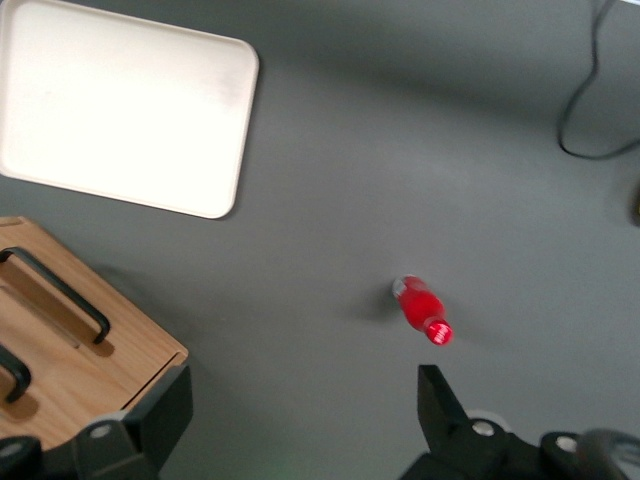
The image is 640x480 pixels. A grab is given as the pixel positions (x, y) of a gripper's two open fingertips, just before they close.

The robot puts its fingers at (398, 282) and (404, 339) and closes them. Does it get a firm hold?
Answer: No

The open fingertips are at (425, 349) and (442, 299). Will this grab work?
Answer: Yes

